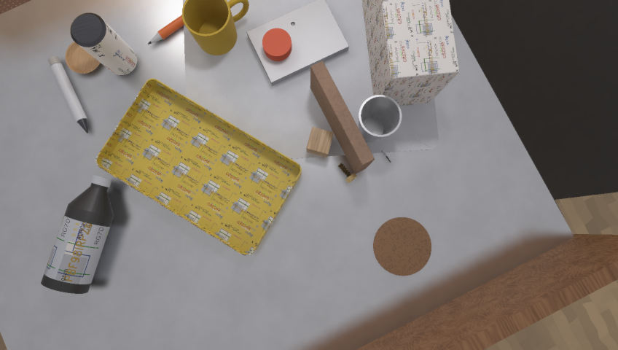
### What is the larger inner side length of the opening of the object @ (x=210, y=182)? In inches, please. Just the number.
11.7

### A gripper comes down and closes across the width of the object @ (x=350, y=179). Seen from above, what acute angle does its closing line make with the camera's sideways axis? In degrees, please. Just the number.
40

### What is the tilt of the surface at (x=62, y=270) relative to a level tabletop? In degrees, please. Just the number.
6

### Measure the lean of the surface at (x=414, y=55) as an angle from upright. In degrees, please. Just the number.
90

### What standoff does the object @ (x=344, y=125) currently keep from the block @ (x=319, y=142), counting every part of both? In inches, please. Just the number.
0.2

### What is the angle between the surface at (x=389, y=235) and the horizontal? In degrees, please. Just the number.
0

